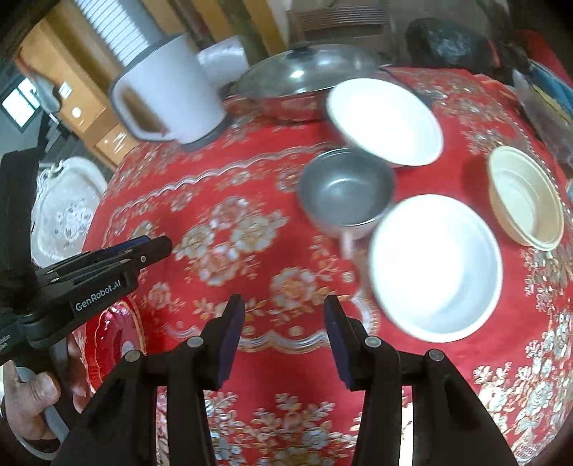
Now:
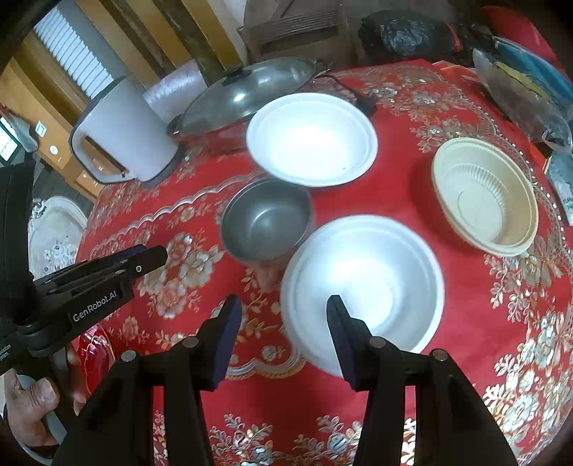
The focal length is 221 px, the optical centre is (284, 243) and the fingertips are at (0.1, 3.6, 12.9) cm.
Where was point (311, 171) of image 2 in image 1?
[387, 149]
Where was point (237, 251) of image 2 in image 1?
[315, 214]
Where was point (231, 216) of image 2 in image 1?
[309, 178]
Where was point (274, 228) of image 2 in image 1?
[355, 197]
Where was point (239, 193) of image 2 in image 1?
[317, 158]
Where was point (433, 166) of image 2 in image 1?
[489, 166]
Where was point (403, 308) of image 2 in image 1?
[463, 286]
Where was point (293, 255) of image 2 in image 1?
[379, 224]
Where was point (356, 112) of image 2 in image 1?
[423, 106]
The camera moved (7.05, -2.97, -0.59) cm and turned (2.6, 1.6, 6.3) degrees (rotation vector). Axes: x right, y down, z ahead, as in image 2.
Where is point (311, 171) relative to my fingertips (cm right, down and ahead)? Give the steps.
Same point in image 1: (387, 149)
Lens distortion: too large to triangulate
Estimated depth ≈ 26.3 cm
Right of the camera ≈ 3.4 cm
Down from the camera ≈ -8.9 cm
From the fingertips = (right, down, depth) - fingertips = (3.4, -8.9, 26.3) - (0.1, 3.6, 12.9) = (3.3, -12.5, 13.4) cm
Is that point where the fingertips would close? no
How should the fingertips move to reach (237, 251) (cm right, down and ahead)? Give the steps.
Same point in image 1: (315, 214)
Lens distortion: small
Corrected for the turn = (315, 214) rotated by (-2.6, -1.6, -6.3) degrees = (306, 221)
Disparity in x = 306 - 237 = 69 px
Pixels from centre = 306 - 284 = 22 px
Depth = (focal length * move right - pixels from centre * move ahead) / disparity = (221 * 7.05 - 22 * (-0.59)) / 69 = (1558.05 - (-12.98)) / 69 = 1571.03 / 69 = 22.8 cm
Right of the camera = (x - centre x) * depth / focal length = (237 - 284) * 22.8 / 221 = -4.8 cm
Down from the camera = (y - centre y) * depth / focal length = (251 - 243) * 22.8 / 221 = 0.8 cm
From the fingertips = (right, down, depth) - fingertips = (-4.8, 0.8, 22.8) - (0.1, 3.6, 12.9) = (-4.9, -2.8, 9.9) cm
Is that point where the fingertips would close? no
